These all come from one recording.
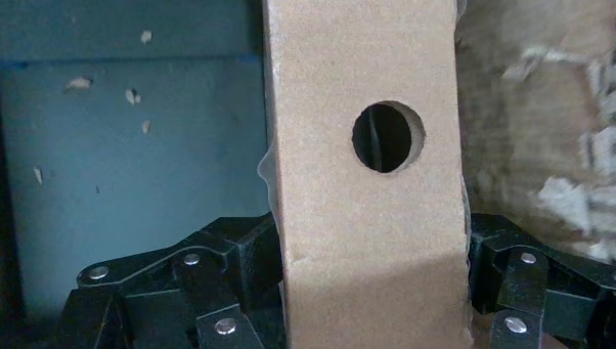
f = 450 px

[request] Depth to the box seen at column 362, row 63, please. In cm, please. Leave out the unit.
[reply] 11.5
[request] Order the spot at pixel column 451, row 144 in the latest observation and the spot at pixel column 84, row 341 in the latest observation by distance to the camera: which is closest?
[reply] spot at pixel column 84, row 341 in the latest observation
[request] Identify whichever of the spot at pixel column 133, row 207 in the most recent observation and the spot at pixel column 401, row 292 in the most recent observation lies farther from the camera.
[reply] spot at pixel column 133, row 207 in the most recent observation
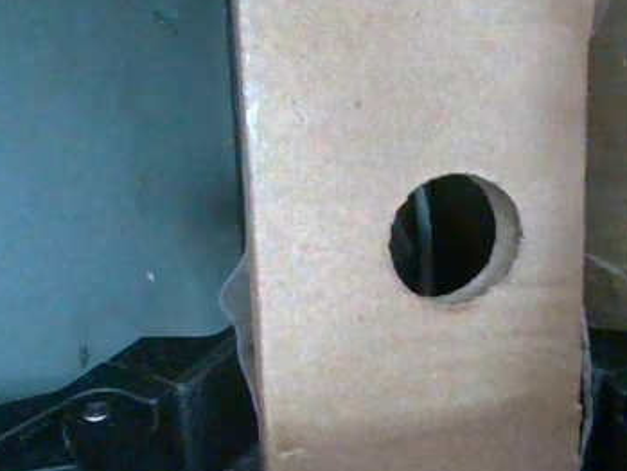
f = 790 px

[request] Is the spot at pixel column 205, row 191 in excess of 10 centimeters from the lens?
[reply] yep
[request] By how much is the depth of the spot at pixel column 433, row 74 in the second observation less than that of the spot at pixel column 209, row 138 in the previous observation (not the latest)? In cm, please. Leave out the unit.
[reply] 19.9
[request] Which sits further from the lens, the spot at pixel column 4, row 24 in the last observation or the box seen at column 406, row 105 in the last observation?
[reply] spot at pixel column 4, row 24 in the last observation
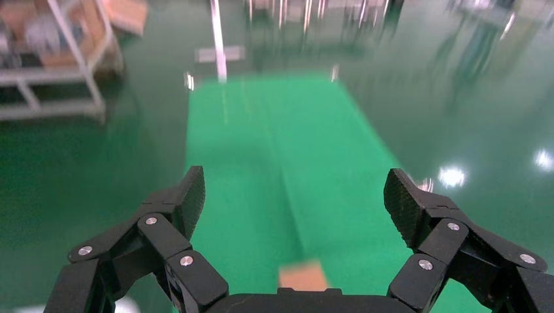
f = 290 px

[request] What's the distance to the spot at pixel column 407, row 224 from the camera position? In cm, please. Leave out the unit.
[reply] 12.2
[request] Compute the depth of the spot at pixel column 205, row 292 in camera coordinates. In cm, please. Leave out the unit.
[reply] 7.2
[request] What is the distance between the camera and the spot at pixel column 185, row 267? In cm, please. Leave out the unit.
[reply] 7.9
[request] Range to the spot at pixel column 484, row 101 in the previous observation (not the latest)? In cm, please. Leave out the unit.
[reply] 11.6
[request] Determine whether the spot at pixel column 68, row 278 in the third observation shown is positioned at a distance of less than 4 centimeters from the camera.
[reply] nope
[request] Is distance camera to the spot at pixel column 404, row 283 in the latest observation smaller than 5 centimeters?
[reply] nope
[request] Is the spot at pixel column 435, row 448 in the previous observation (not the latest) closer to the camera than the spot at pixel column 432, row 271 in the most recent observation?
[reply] nope
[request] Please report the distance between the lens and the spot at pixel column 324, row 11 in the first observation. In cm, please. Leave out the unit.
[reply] 11.4
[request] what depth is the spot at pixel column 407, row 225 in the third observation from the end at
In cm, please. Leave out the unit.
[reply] 11.9
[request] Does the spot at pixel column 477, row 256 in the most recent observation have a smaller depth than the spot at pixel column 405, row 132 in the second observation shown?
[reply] yep
